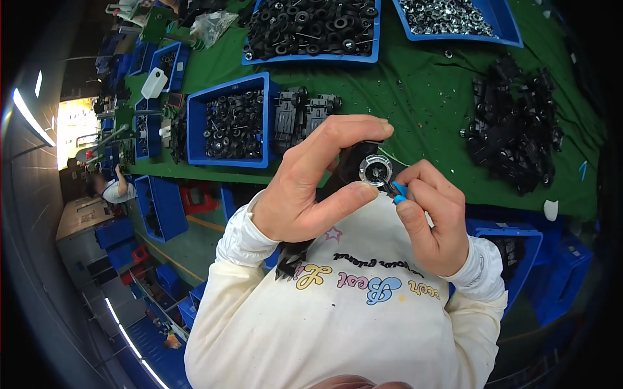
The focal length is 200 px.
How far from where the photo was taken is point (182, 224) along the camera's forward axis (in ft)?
5.50

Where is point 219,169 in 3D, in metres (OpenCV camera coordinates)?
(-0.440, -0.101, 0.926)

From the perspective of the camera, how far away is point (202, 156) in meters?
0.88

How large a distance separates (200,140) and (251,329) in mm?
989

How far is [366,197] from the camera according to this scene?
0.475ft

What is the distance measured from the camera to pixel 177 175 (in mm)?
1130

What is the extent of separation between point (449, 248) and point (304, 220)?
0.14m

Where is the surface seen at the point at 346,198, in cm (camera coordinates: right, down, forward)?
(2.9, 0.7, 14.9)

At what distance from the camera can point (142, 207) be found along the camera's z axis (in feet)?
5.80

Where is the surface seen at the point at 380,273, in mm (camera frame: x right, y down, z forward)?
(88, 101, 217)

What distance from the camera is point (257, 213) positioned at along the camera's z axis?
203 millimetres

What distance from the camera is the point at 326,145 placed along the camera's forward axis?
13.3 centimetres

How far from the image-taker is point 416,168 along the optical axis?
17.6 centimetres

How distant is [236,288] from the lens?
10.54 inches

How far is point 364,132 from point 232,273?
0.28 m
